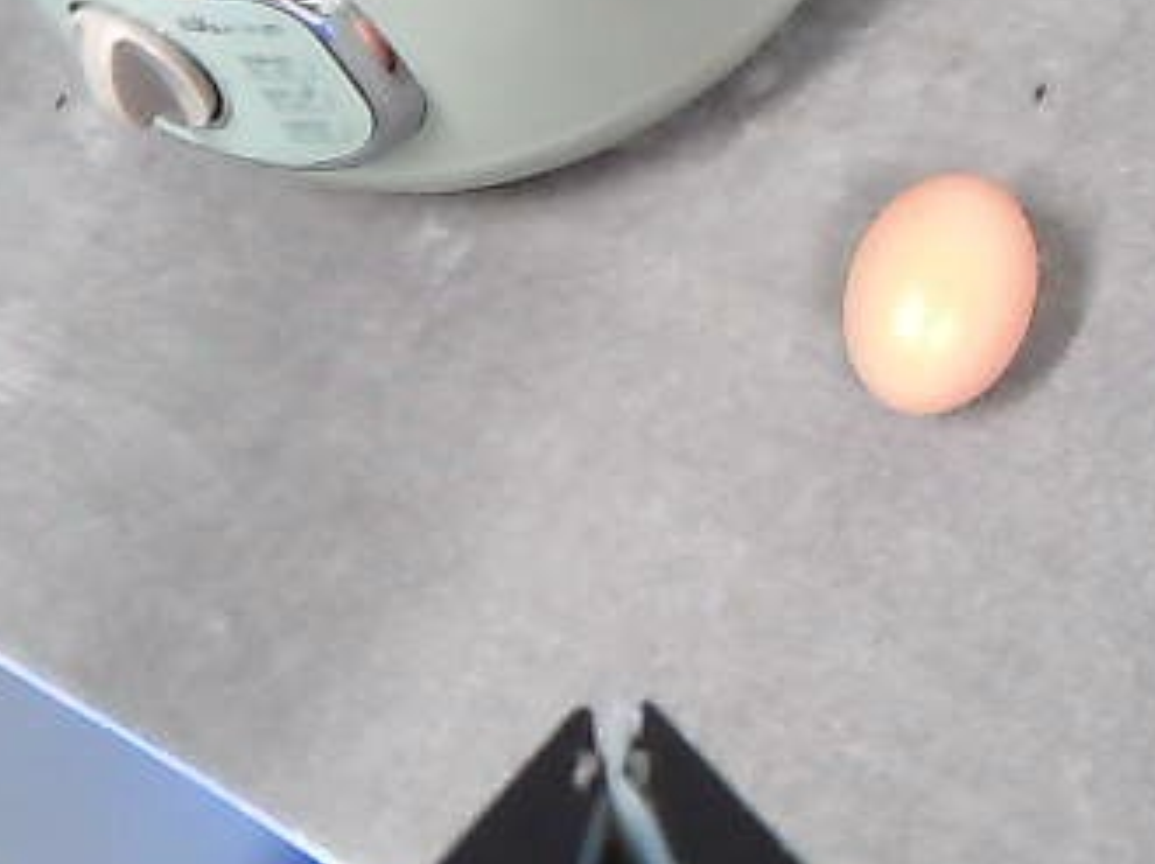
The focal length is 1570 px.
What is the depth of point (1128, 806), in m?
0.340
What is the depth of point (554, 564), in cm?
39.8
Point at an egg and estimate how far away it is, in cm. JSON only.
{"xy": [943, 281], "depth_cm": 35.8}
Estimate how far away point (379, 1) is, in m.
0.346
